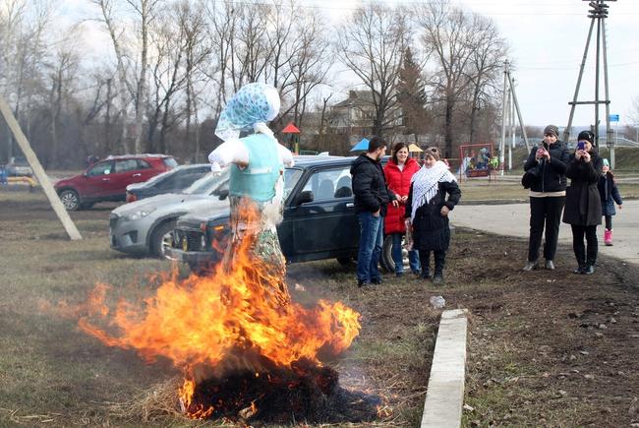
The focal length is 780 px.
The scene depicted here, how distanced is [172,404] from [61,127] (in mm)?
14079

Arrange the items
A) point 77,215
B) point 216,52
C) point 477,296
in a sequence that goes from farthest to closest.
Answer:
point 216,52 → point 77,215 → point 477,296

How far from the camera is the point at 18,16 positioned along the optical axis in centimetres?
1484

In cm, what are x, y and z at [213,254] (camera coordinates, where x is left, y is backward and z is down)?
(132, -974, 51)

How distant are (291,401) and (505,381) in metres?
1.58

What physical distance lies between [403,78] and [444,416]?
58211 mm

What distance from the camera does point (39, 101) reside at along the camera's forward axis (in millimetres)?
16500

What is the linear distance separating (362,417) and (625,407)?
1.56 m

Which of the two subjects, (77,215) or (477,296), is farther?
(77,215)

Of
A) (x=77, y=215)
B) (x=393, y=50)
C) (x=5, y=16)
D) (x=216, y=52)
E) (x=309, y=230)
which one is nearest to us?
(x=309, y=230)

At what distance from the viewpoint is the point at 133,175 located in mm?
24984

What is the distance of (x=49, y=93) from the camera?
56.0ft

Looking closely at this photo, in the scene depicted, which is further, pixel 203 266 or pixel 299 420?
pixel 203 266

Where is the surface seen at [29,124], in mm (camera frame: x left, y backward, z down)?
(6657, -17875, -2057)

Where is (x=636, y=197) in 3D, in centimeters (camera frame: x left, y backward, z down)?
(-968, -2373, -51)

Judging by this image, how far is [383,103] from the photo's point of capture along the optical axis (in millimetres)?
60781

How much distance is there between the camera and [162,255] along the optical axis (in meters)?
12.6

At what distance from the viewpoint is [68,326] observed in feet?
24.9

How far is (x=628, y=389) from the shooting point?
4.95 m

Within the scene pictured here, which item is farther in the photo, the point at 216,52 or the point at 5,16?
the point at 216,52

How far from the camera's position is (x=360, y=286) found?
9703 mm

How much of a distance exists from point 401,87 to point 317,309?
56.6 m

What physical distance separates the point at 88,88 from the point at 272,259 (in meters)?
17.3
